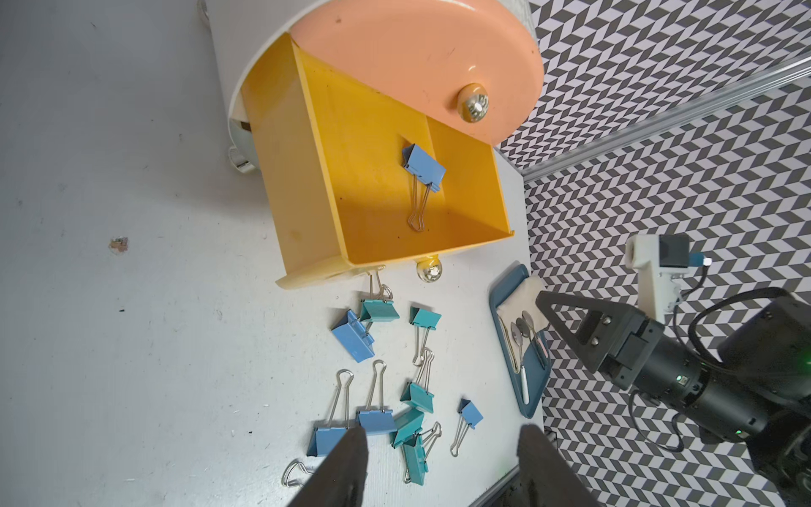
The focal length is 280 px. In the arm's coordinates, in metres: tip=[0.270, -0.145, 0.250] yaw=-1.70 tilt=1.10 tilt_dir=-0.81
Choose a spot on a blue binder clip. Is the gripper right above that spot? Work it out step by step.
Blue binder clip: pixel (327, 435)
Going straight down, the gripper lands at: (212, 392)
Error right in the image ≈ 0.105 m
Error up in the image ≈ -0.045 m
Image right, in the arm's axes = (cos(yaw), sin(yaw)) = (cos(-1.70), sin(-1.70)) = (-0.129, -0.992)
Image up, in the arm's axes = (-sin(yaw), cos(yaw)) = (0.992, -0.129)
Move = error right · image right + error up · image up = 0.105 · (-0.129, -0.992) + (-0.045) · (0.992, -0.129) = (-0.058, -0.098) m
New position = tip + move = (0.270, -0.145) + (-0.058, -0.098) = (0.212, -0.243) m
Distance to move = √((-0.058)² + (-0.098)²) = 0.114 m
Lined up (within 0.02 m)? 0.114 ≥ 0.02, so no
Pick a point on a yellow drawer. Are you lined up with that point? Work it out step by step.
Yellow drawer: pixel (333, 132)
Going straight down, the gripper lands at: (212, 392)
Error right in the image ≈ 0.024 m
Error up in the image ≈ 0.201 m
Image right, in the arm's axes = (cos(yaw), sin(yaw)) = (cos(-1.70), sin(-1.70)) = (-0.129, -0.992)
Image up, in the arm's axes = (-sin(yaw), cos(yaw)) = (0.992, -0.129)
Move = error right · image right + error up · image up = 0.024 · (-0.129, -0.992) + 0.201 · (0.992, -0.129) = (0.196, -0.050) m
New position = tip + move = (0.270, -0.145) + (0.196, -0.050) = (0.466, -0.195) m
Distance to move = √(0.196² + (-0.050)²) = 0.202 m
Lined up (within 0.02 m)? 0.202 ≥ 0.02, so no
